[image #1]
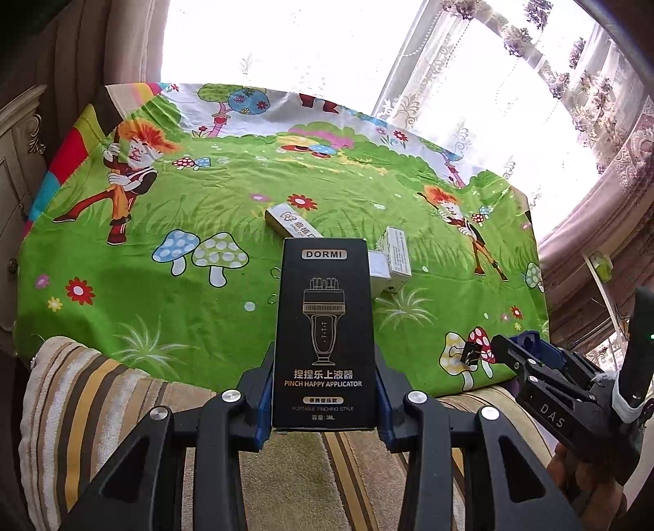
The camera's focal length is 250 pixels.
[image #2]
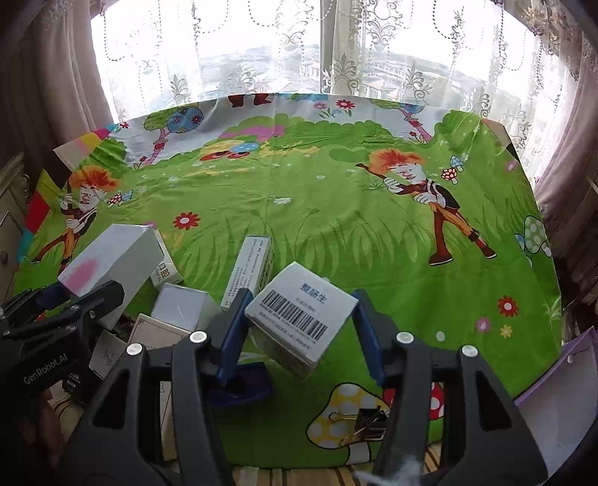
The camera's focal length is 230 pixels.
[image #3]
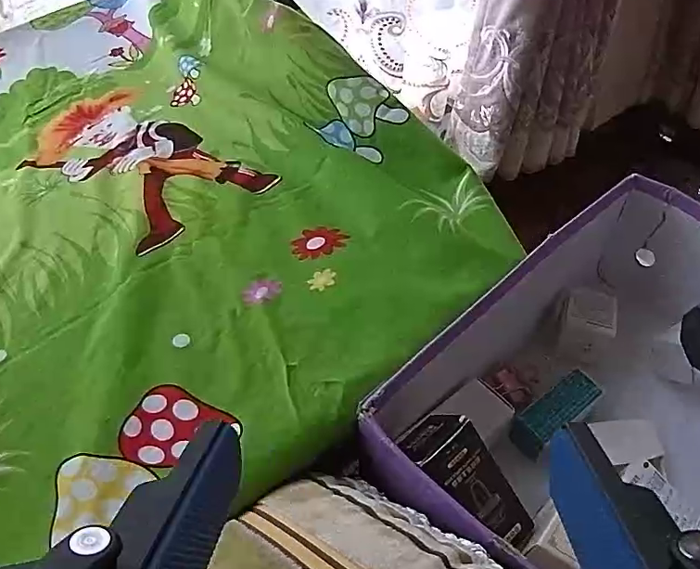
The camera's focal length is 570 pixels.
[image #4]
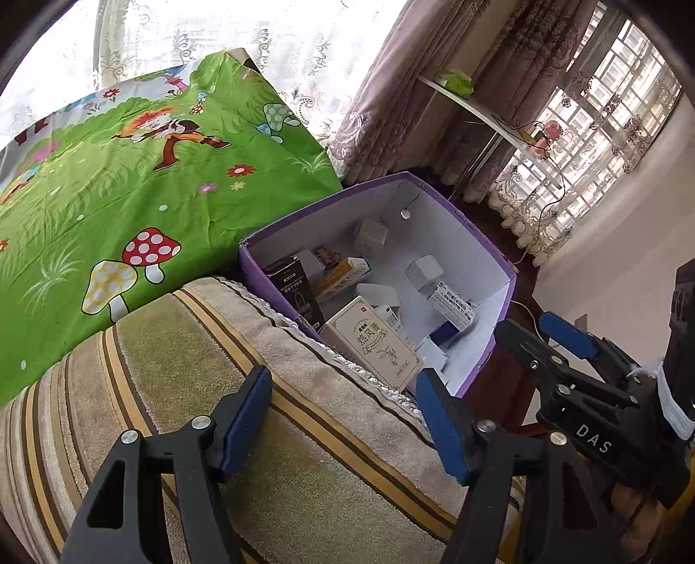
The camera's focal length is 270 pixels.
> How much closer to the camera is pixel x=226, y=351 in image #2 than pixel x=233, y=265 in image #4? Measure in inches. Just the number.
6.6
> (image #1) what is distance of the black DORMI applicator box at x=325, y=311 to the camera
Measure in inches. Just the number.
3.9
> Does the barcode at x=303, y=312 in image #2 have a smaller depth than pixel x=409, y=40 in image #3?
yes
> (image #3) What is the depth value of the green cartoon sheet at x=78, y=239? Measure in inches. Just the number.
14.6
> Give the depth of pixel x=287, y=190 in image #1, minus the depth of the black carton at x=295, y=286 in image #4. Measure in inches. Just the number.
2.9
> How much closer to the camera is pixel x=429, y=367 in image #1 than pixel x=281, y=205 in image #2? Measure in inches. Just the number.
1.9
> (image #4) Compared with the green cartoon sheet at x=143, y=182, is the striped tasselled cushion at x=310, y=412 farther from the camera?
no
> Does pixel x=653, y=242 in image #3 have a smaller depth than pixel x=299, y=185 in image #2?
no
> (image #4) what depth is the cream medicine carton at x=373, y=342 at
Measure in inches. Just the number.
9.8
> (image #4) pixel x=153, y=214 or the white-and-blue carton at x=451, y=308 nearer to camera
pixel x=153, y=214
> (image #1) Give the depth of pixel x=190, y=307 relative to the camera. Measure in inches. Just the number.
7.8
